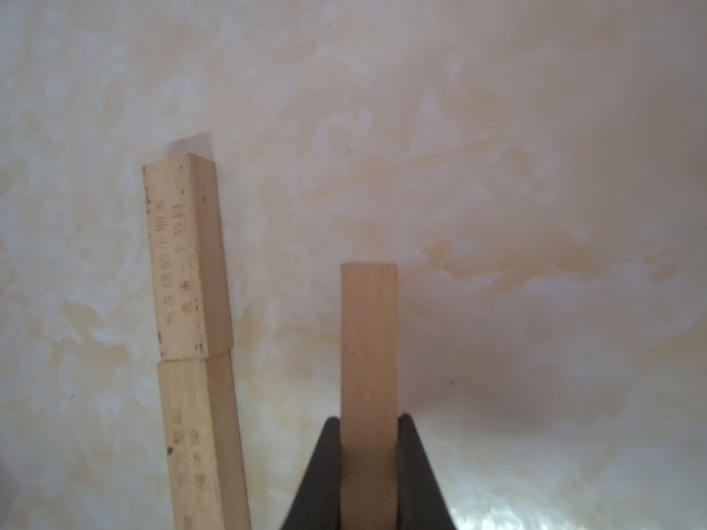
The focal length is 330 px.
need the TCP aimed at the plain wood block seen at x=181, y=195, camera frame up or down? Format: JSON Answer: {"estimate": "up"}
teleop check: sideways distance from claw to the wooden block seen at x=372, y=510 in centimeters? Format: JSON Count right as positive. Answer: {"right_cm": 0.2}
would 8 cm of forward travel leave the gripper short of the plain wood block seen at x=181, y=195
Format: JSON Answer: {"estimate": false}
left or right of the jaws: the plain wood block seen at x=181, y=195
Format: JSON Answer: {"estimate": "left"}
